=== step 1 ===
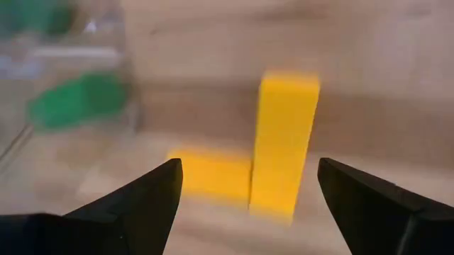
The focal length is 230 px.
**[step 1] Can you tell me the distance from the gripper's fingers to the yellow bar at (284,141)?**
3.1cm

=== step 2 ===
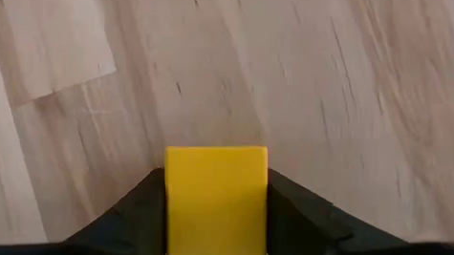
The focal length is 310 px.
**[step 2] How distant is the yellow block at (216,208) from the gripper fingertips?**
2.2cm

